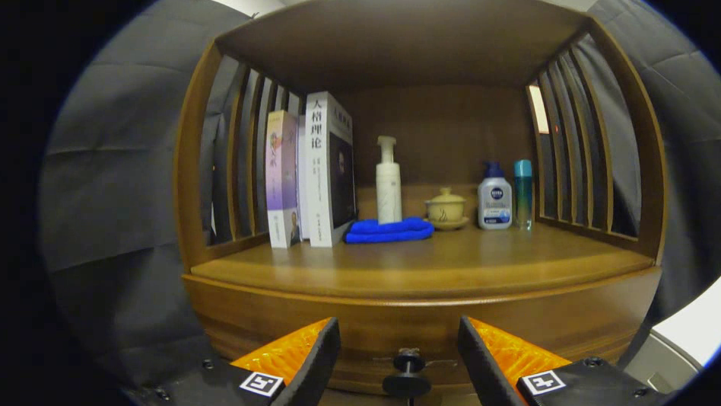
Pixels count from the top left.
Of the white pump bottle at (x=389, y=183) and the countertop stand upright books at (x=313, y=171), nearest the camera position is the countertop stand upright books.
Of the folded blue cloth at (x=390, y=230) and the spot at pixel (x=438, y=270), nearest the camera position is the spot at pixel (x=438, y=270).
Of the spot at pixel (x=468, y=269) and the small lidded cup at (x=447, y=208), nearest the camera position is the spot at pixel (x=468, y=269).
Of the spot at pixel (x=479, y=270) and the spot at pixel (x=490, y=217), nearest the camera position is the spot at pixel (x=479, y=270).
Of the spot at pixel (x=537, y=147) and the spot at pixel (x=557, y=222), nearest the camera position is the spot at pixel (x=557, y=222).
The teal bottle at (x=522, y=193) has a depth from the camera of 38.2 cm.
